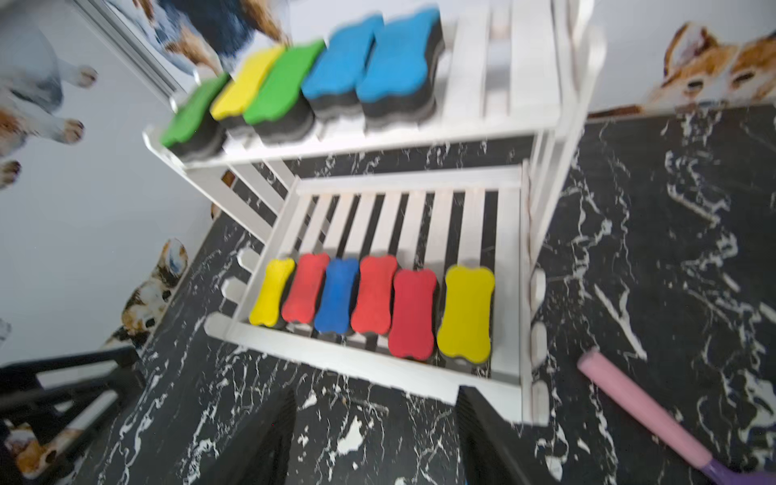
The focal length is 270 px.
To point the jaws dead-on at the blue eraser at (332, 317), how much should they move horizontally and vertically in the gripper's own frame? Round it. left by 2 inches and down by 3 inches
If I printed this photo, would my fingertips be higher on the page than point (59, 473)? yes
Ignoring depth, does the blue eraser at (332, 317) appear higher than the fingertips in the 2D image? yes
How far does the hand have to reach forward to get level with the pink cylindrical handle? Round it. 5 inches
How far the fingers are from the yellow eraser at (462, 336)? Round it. 5 inches
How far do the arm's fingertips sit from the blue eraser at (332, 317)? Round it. 6 inches
